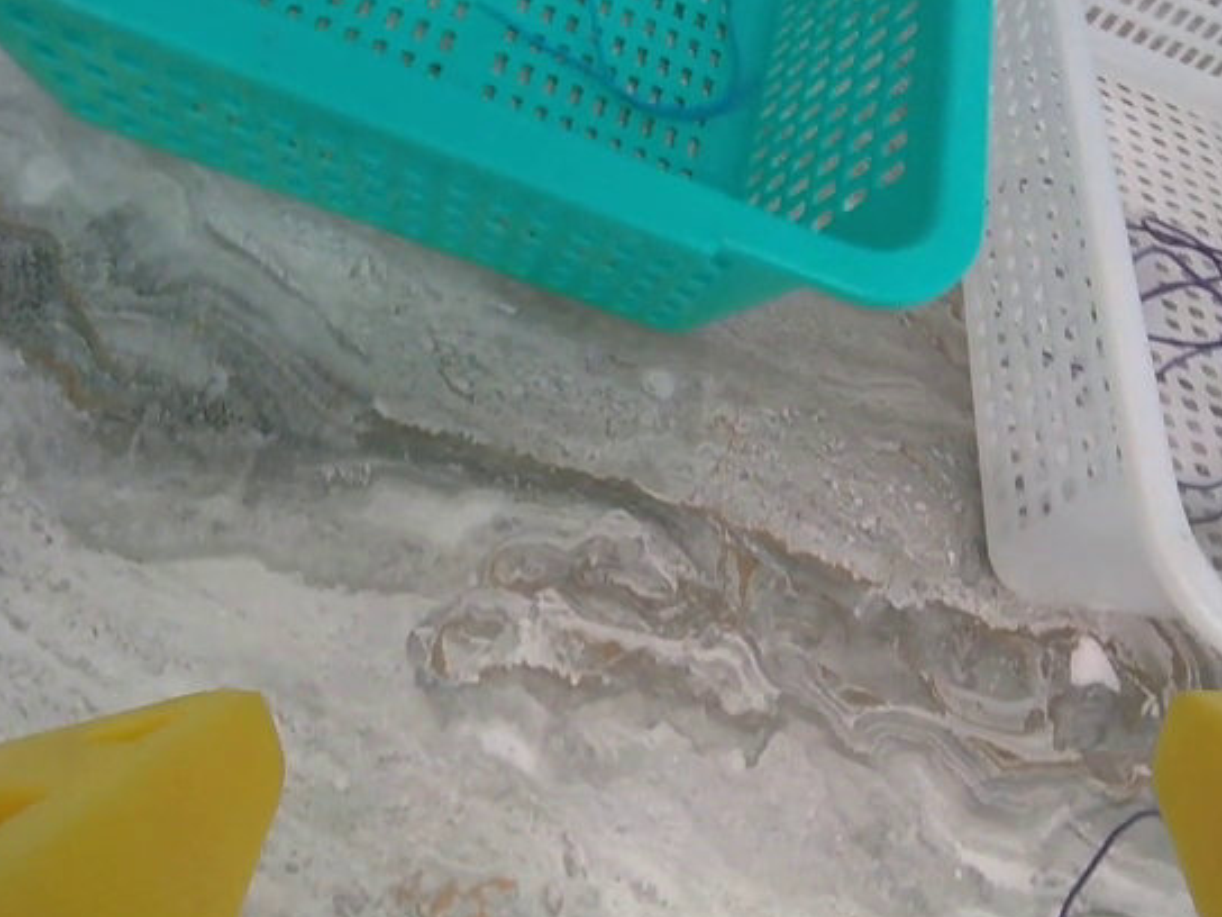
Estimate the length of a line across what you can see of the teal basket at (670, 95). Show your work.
Real size ≈ 23.8 cm
Opposite edges: (59, 100), (987, 100)
Size in the image = 987 − 59 = 928 px
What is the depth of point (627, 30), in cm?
32.2
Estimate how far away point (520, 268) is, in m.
0.258
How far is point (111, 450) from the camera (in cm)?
21.6
